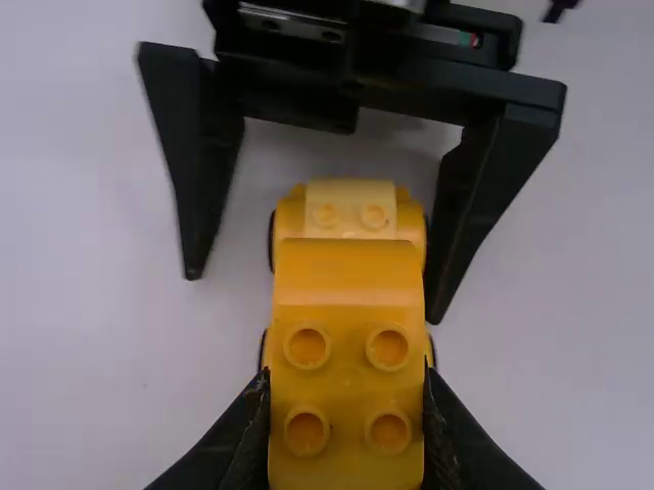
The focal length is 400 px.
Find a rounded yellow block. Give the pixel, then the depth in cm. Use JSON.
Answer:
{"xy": [349, 338], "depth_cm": 8.2}

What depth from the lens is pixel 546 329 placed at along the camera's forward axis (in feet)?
0.542

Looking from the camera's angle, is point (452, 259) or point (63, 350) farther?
point (63, 350)

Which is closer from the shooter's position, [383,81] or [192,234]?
[383,81]

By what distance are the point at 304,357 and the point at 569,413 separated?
12.9 cm

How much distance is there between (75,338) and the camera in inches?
6.35

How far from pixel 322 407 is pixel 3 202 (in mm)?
188

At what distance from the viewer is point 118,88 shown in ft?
0.666

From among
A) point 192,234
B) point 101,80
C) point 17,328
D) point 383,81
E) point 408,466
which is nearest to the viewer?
point 408,466

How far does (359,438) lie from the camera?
0.260 ft

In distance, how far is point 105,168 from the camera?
0.615ft

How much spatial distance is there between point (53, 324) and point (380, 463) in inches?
5.97

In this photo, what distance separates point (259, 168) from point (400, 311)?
0.127 m

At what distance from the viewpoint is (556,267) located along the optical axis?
17.4cm

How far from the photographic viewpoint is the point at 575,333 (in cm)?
16.5

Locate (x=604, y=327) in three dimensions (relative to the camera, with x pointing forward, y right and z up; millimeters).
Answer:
(166, 113, -33)

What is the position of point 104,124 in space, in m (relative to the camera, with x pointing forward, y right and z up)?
(0.196, -0.114, 0.062)

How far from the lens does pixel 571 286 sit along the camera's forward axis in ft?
0.562
